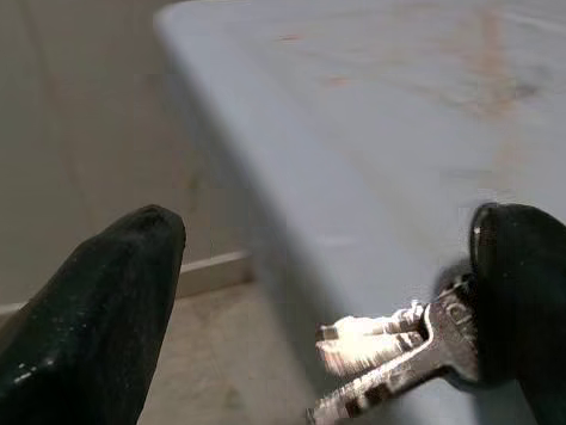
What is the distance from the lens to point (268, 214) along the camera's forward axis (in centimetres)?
13.3

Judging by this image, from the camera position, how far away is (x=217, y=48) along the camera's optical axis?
8.12 inches

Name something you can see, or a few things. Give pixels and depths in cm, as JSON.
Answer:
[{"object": "silver key", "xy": [394, 367], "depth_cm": 8.7}]

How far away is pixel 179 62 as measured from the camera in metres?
0.20

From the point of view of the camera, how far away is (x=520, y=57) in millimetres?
217

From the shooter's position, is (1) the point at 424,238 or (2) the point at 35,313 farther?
(1) the point at 424,238

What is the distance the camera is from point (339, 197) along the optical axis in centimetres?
13.6

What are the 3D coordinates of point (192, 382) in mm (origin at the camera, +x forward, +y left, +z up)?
(859, 159, -299)

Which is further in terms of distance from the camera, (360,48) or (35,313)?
(360,48)

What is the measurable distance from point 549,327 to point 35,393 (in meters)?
0.07

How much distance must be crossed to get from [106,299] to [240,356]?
870 millimetres

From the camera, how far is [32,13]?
553 mm

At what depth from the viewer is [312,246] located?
120 mm

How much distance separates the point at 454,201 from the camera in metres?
0.14

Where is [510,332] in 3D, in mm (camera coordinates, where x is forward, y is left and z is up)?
(86, -41, -21)

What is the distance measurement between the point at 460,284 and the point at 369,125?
7.8 centimetres

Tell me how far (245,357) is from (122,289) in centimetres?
86.6

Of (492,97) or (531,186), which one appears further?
(492,97)
